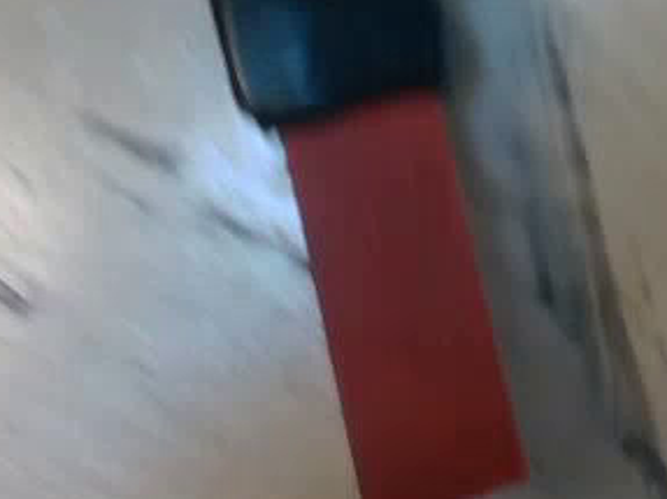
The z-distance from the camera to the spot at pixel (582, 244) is 19.0 centimeters.
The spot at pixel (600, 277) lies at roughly 19.0 centimeters from the camera.
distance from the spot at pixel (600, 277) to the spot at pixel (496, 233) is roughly 1.5 centimeters
